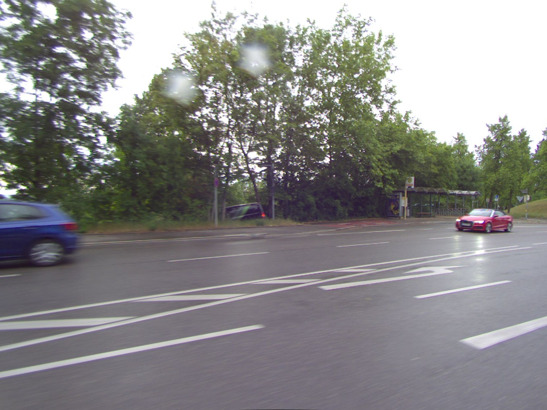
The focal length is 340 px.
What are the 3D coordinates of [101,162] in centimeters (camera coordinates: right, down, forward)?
(-854, -205, 1702)

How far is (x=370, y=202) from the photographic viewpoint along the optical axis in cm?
2884

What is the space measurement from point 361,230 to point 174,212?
31.7 feet

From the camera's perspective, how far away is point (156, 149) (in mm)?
14908

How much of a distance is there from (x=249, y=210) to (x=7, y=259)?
1398cm

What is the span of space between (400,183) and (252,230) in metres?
21.5

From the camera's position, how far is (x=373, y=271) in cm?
755

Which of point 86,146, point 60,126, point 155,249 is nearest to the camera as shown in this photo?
point 155,249

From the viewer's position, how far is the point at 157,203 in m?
16.3

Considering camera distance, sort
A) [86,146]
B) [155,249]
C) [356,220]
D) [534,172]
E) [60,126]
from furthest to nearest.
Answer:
[534,172]
[356,220]
[86,146]
[60,126]
[155,249]

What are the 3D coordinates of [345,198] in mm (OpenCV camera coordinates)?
(5787, -490, 26719)

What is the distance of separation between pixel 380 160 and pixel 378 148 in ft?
3.27

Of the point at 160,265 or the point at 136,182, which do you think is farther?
the point at 136,182

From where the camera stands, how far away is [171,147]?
15.6 m

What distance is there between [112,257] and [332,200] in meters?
19.4

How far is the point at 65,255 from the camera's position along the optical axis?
8.65 m

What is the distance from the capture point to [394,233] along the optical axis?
16134 mm

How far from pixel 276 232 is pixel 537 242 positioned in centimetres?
1097

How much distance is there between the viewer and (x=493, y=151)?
150 feet

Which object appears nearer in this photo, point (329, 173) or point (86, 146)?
point (86, 146)

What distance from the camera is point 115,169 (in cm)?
1428

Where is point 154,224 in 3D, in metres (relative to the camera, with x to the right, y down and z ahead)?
(-5.10, 0.83, 14.52)

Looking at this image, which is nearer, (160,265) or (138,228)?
(160,265)
